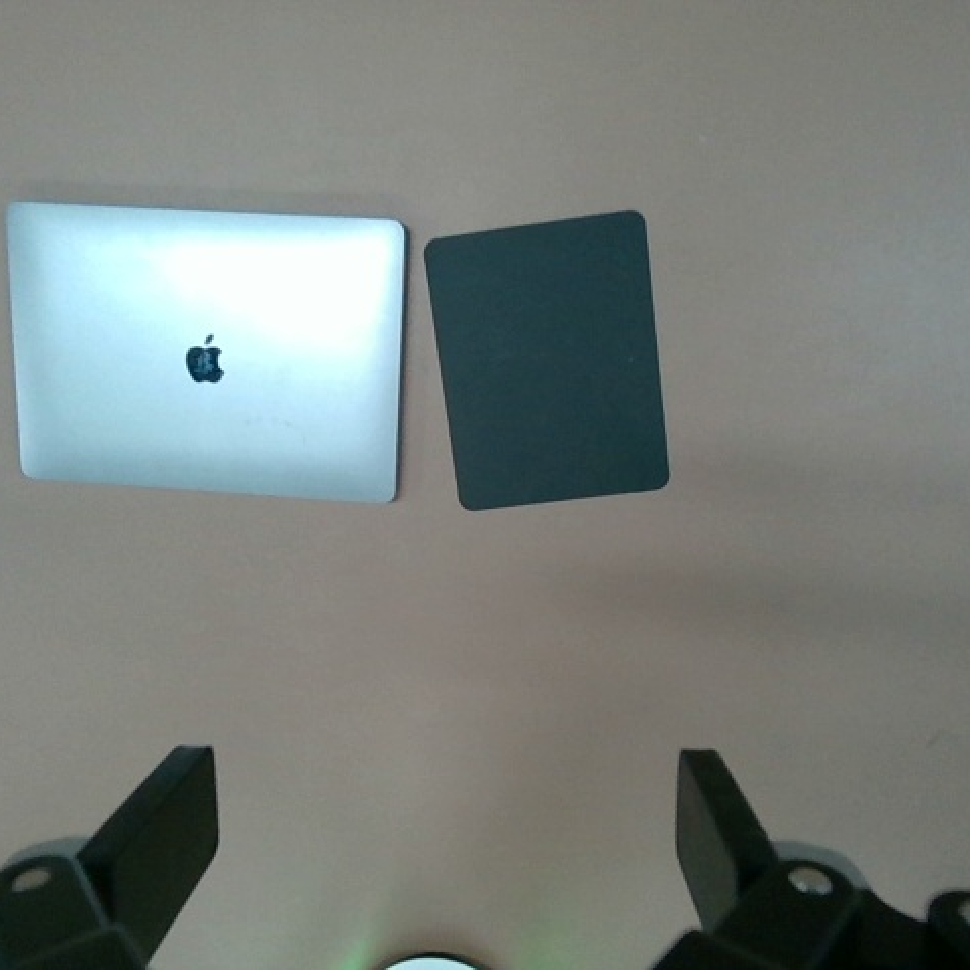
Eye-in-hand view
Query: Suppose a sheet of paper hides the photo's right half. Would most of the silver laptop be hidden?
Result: No
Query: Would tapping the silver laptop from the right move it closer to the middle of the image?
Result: No
